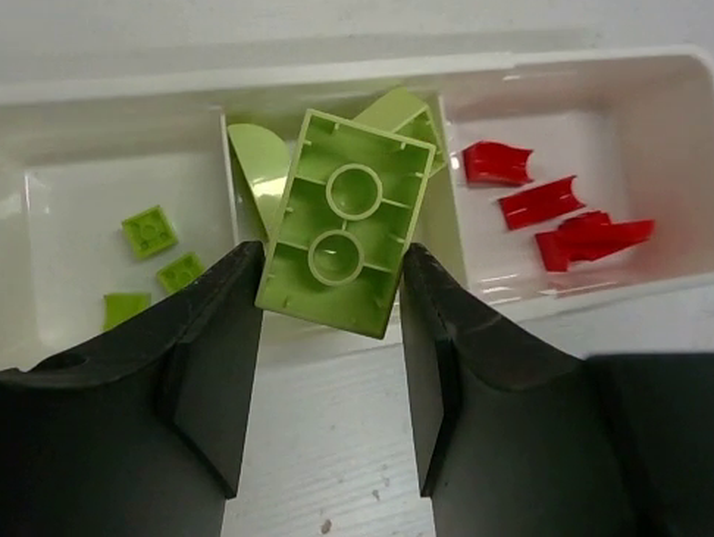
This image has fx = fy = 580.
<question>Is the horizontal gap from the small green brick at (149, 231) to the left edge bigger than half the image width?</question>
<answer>No</answer>
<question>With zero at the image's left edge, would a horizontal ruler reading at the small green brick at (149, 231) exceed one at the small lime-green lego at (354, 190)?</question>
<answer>No</answer>
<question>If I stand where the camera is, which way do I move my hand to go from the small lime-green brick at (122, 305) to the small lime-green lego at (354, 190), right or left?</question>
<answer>Right</answer>
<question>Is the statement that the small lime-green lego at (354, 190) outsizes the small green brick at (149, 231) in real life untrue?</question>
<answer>No</answer>
